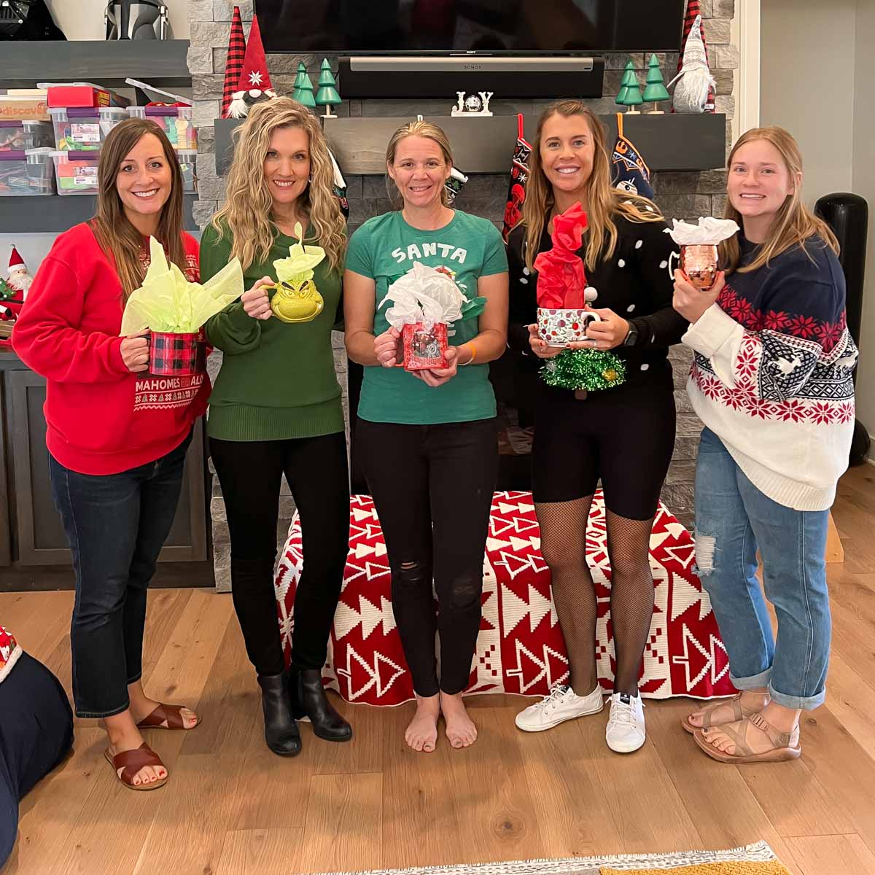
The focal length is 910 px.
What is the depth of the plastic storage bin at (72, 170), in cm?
331.2
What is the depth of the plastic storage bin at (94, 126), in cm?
325.8
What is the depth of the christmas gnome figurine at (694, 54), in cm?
300.8
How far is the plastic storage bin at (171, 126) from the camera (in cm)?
326.0
